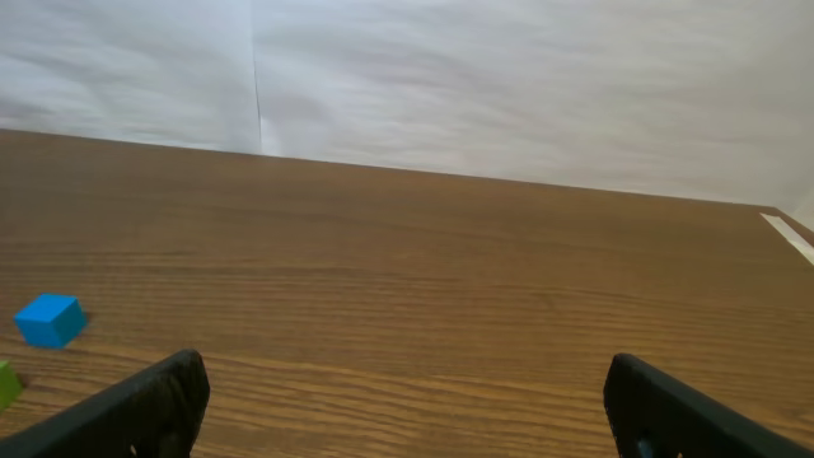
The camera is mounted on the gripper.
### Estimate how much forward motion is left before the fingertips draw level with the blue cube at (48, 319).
14.9 centimeters

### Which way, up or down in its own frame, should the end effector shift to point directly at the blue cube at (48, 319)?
down

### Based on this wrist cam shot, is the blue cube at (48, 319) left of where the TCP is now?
yep

